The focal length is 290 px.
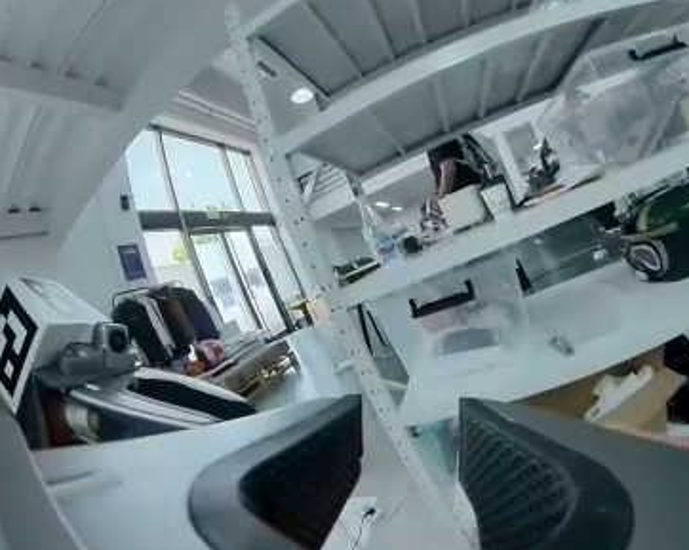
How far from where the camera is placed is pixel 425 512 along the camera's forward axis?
39.80 inches

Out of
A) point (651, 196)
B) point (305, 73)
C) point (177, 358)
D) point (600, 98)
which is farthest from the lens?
point (177, 358)

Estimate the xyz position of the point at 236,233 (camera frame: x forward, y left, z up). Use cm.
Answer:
(543.0, 204.9, 76.7)

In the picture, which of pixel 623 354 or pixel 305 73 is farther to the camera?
pixel 305 73

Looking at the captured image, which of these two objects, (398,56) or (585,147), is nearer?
(585,147)

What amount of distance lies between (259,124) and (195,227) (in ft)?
14.790

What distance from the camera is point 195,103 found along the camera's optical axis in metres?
4.434

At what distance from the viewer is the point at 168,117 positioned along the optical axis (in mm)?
4180

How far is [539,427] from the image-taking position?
6.7 centimetres

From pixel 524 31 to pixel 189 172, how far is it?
5550 millimetres

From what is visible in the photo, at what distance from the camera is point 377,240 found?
823 millimetres

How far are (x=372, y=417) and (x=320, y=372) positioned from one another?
1.388 meters

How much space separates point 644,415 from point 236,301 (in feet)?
17.098

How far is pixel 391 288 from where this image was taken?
662 mm

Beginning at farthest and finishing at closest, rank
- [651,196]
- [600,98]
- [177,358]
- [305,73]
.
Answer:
1. [177,358]
2. [305,73]
3. [651,196]
4. [600,98]

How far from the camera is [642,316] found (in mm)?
499

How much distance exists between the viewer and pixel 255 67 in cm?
71.3

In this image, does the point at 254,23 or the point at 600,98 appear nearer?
the point at 600,98

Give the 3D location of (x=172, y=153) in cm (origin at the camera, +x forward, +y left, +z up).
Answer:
(457.1, 306.1, 202.3)

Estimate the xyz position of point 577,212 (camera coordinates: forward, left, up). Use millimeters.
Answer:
(468, -483, 129)

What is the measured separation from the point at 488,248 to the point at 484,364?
1.151 feet

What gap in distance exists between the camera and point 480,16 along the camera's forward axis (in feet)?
2.811

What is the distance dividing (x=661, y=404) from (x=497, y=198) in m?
0.698
